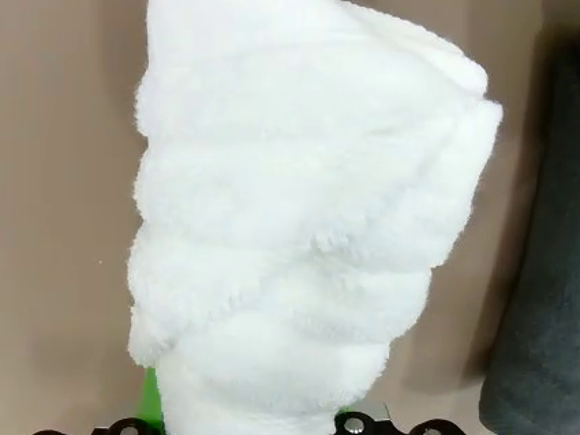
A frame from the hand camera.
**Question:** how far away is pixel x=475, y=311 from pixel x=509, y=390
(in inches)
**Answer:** about 1.8 in

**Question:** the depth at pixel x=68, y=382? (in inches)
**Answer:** about 6.6 in

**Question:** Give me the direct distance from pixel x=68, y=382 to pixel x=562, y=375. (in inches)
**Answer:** about 8.5 in

